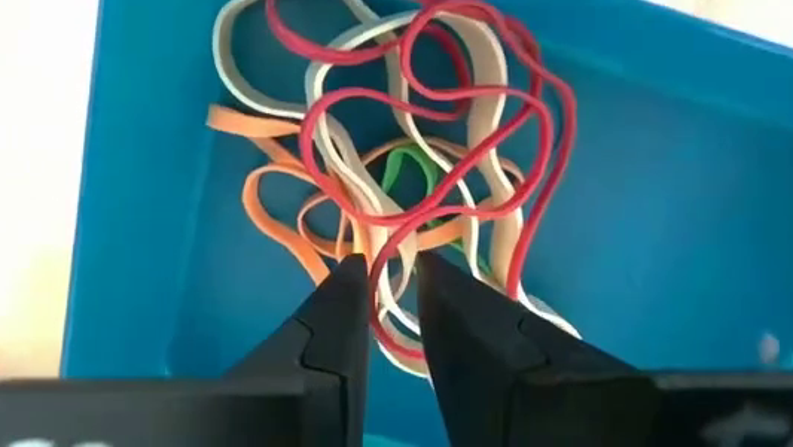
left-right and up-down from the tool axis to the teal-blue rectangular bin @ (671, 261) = 10.8 centimetres to the right, then 3.0 centimetres down
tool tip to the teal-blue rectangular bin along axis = 5.6 centimetres
